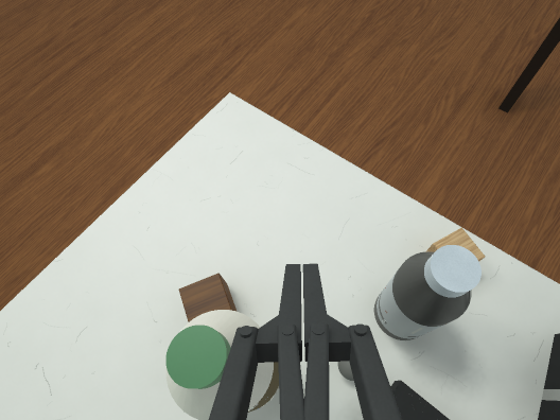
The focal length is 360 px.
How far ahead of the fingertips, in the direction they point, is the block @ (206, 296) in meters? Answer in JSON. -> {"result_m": 0.102}
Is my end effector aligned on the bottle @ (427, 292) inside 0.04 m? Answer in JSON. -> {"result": false}
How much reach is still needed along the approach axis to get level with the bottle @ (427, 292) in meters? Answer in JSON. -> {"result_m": 0.042}
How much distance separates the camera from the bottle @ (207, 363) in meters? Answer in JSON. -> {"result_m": 0.175}
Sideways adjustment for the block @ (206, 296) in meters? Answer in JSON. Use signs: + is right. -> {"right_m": -0.082}
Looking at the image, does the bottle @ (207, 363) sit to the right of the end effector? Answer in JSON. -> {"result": false}
